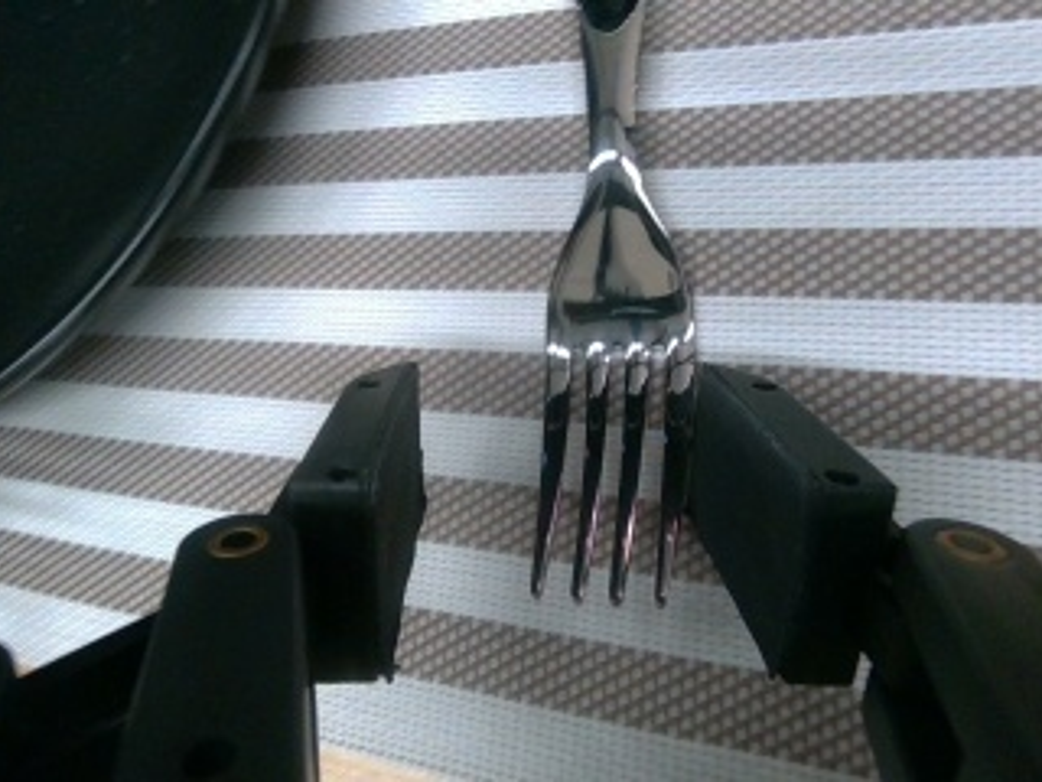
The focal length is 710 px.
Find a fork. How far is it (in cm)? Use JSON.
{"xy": [620, 304], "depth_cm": 9.9}
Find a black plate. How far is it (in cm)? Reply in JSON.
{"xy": [11, 122], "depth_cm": 16.8}
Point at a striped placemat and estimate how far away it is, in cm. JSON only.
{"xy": [864, 135], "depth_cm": 11.1}
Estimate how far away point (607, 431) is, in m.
0.100
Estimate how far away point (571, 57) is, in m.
0.131
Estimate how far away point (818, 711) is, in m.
0.099
